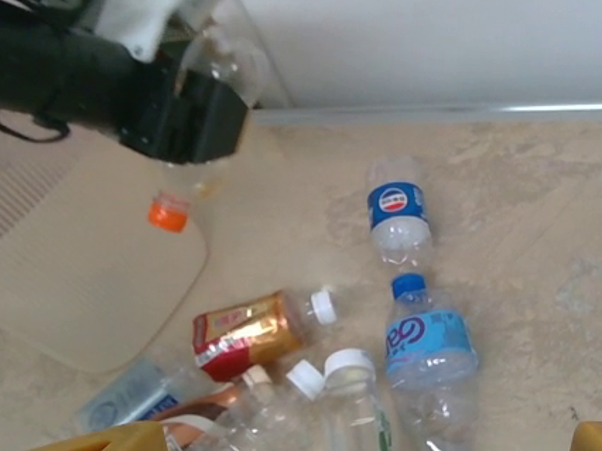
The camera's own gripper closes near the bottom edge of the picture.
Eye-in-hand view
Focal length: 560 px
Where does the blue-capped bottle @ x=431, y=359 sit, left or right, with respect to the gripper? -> right
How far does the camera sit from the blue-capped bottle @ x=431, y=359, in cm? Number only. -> 42
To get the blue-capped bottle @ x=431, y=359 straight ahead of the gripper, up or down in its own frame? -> down
